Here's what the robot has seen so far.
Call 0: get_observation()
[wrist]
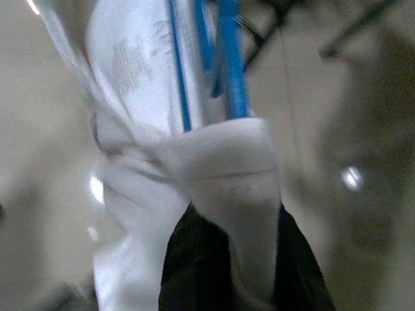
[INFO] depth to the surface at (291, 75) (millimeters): 968
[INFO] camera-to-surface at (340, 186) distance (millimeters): 918
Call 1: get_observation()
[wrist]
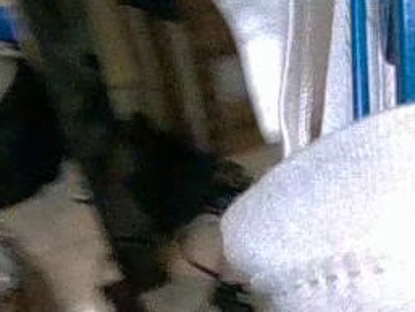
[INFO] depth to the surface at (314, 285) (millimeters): 63
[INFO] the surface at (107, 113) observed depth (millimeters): 1054
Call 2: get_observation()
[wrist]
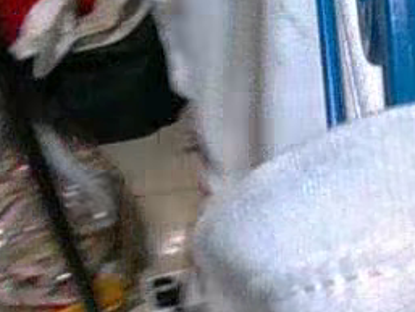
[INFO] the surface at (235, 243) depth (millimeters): 75
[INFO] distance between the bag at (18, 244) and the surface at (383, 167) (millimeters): 1058
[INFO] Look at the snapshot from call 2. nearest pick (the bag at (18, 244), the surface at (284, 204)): surface at (284, 204)
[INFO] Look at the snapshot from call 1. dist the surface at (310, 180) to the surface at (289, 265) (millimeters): 9
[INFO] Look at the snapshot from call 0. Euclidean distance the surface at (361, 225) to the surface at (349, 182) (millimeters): 152
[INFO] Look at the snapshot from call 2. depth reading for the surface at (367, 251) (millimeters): 61
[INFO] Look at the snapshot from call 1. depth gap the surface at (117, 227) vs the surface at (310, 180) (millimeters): 1073
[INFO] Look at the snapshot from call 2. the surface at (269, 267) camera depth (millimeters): 69
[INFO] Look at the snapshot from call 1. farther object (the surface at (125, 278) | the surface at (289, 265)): surface at (125, 278)
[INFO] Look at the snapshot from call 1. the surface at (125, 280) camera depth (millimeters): 1148
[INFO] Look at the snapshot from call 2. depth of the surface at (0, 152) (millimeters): 1189
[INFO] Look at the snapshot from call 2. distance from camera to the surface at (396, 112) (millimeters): 61
